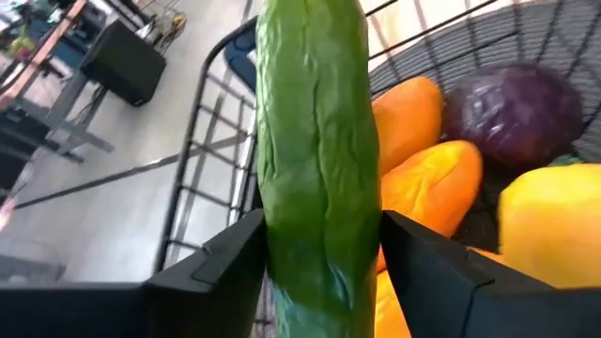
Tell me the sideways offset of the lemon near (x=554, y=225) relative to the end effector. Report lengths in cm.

right: 7.0 cm

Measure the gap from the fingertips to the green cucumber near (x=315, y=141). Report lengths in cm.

4.0 cm

